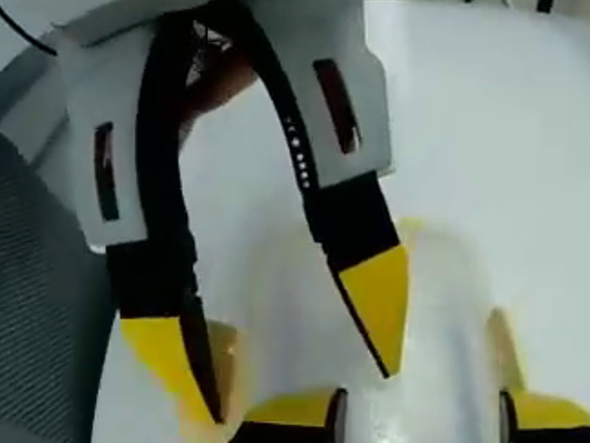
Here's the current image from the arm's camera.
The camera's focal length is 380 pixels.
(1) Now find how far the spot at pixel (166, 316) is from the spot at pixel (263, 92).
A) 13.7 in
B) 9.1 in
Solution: A)
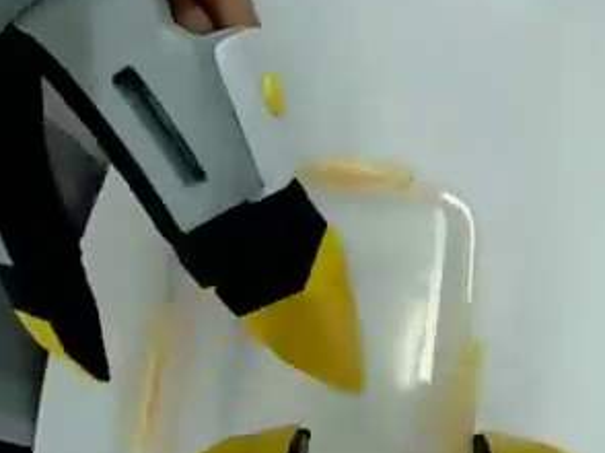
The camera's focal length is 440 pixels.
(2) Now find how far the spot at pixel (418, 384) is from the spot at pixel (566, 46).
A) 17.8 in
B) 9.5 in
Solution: B)
